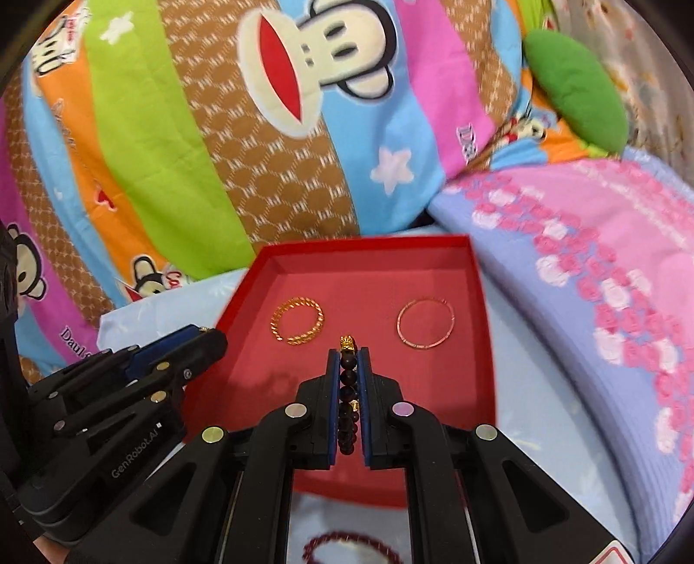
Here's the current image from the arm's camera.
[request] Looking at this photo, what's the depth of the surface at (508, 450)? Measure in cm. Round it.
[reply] Close to 5 centimetres.
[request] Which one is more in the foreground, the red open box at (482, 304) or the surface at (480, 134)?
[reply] The red open box at (482, 304) is nearer.
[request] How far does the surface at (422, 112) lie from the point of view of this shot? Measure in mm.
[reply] The depth is 281 millimetres.
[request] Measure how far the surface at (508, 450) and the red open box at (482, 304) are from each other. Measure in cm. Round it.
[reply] The distance is about 16 centimetres.
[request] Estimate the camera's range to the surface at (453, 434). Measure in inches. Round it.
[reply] Approximately 3 inches.
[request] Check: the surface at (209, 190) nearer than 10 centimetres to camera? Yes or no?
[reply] No.
